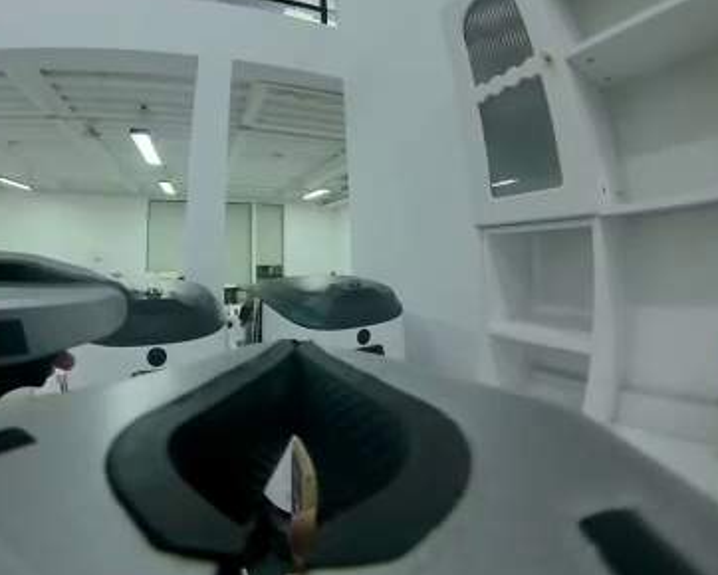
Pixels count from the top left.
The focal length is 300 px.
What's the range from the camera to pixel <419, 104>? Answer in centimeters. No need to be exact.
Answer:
120 cm
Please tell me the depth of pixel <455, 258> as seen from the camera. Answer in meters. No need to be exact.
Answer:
1.20 m
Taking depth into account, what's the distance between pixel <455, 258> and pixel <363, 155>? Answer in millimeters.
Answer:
883 mm
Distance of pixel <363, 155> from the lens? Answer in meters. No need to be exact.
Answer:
1.68 m
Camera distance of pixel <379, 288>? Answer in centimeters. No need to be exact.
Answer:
118 cm
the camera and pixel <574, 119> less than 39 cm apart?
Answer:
No
